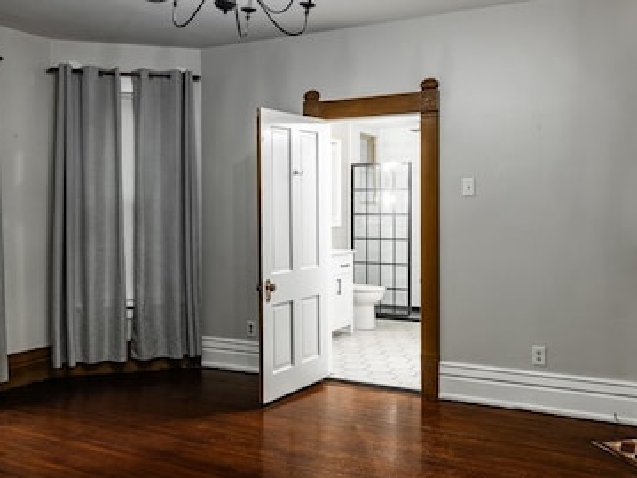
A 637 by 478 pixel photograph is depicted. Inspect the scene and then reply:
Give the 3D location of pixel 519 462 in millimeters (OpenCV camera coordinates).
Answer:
(1089, 1209, 3612)

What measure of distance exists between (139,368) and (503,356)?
9.99 feet

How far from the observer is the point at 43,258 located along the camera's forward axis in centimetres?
548

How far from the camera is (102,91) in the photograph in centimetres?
549

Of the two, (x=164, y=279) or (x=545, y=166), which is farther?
(x=164, y=279)

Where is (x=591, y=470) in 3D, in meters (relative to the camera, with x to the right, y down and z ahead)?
(1.44, 1.21, 3.50)

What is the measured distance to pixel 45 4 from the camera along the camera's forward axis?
14.8 ft

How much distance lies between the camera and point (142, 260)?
5593 mm

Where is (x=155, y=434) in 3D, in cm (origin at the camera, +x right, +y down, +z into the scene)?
(-100, 120, 413)

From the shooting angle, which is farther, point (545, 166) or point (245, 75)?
point (245, 75)

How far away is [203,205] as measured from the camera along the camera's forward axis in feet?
19.2

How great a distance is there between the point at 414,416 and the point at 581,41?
2720 mm

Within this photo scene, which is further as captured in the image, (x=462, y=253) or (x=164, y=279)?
(x=164, y=279)

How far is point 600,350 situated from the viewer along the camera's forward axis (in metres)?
4.34

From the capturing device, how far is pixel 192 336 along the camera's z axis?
19.0 feet

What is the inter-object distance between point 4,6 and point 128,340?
110 inches

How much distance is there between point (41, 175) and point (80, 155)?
1.19 ft

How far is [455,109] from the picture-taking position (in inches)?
186

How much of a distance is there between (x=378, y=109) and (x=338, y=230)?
12.2ft

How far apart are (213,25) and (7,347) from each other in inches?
117

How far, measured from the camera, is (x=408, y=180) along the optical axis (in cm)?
850
